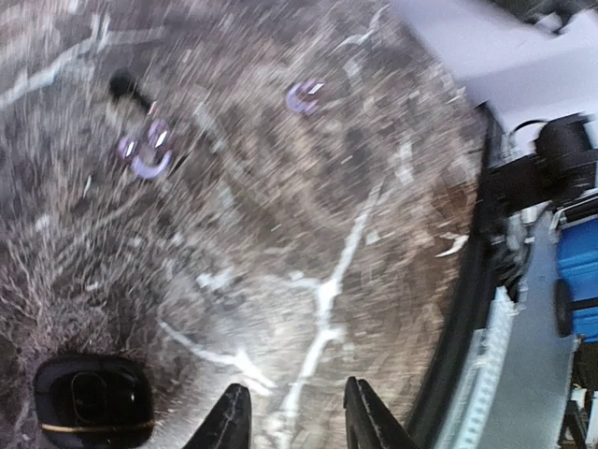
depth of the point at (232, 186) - 18.0 cm.
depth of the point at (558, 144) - 25.2 cm.
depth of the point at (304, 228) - 19.8 cm.
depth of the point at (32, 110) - 12.8 cm.
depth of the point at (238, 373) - 15.3 cm.
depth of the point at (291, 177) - 20.3 cm.
